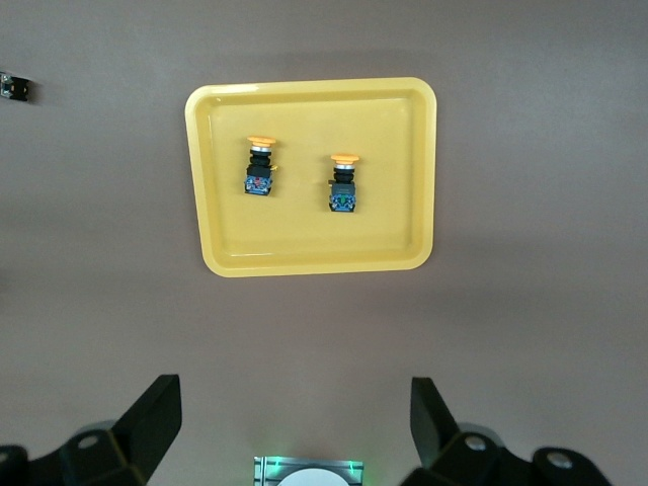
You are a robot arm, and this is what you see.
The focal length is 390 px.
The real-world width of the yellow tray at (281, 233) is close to 0.33 m.
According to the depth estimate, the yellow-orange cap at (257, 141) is 0.52 m from the camera.
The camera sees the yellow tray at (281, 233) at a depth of 0.59 m.
